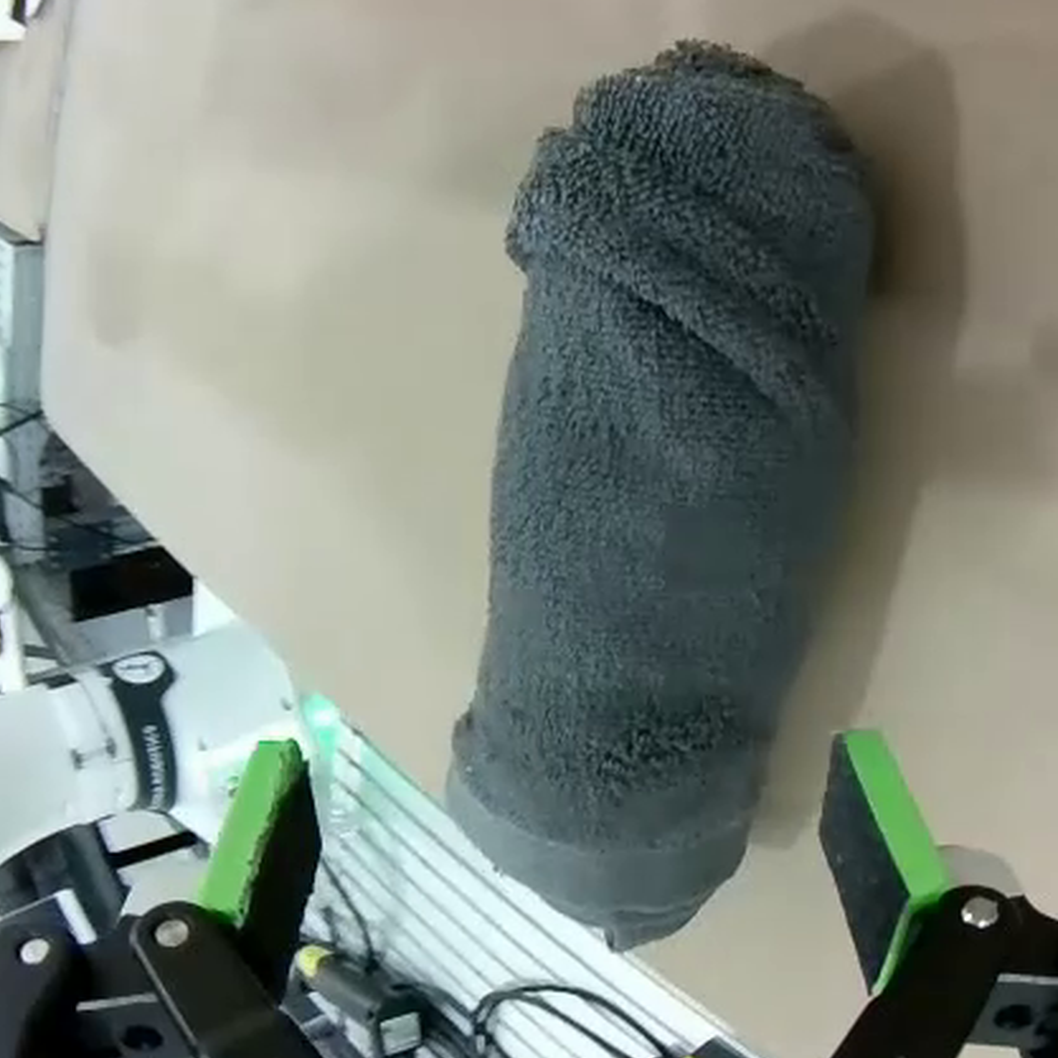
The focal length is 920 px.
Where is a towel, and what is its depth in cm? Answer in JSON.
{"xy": [673, 468], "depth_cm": 17.5}
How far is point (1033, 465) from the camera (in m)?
0.189
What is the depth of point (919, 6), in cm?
18.4
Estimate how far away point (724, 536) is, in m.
0.180
